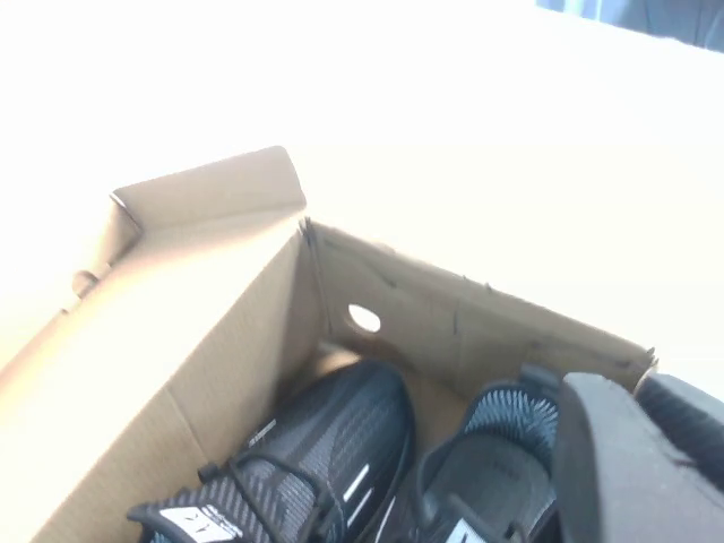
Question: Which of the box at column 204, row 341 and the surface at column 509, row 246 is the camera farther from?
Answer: the surface at column 509, row 246

